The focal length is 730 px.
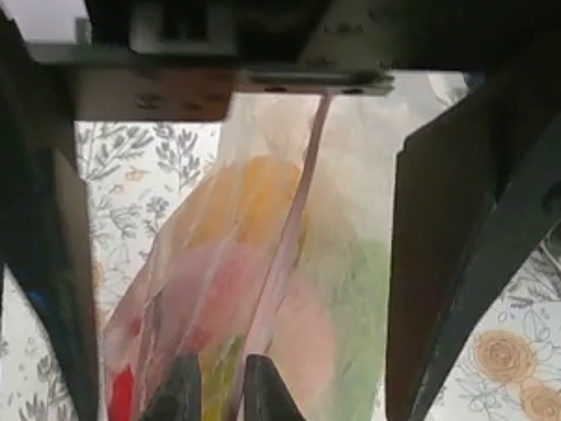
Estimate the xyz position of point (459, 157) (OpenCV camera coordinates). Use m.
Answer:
(0.038, -0.011, 0.160)

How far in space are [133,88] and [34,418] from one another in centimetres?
36.0

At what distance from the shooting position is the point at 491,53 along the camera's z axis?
0.458ft

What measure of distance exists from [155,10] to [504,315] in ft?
1.389

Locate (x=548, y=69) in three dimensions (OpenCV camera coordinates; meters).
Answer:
(0.045, -0.023, 0.128)

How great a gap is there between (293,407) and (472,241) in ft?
0.195

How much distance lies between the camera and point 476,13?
0.123 m

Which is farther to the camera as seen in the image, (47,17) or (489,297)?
(47,17)

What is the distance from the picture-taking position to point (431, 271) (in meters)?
0.171

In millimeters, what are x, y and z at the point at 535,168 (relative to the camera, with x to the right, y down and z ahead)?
(46, -7, 136)

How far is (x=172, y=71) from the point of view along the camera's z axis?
0.494 feet

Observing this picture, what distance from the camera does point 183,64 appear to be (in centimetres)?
14.6

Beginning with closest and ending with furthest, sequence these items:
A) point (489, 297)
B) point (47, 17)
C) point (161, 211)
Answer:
1. point (489, 297)
2. point (161, 211)
3. point (47, 17)

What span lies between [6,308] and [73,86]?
1.322 feet

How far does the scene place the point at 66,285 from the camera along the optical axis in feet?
0.478

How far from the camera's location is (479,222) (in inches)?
5.82

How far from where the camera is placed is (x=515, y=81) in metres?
0.139

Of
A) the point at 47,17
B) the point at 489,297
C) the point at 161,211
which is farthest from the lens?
the point at 47,17

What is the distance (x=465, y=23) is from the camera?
0.417 feet

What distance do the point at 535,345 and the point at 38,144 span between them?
1.422ft

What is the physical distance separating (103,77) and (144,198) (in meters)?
0.438
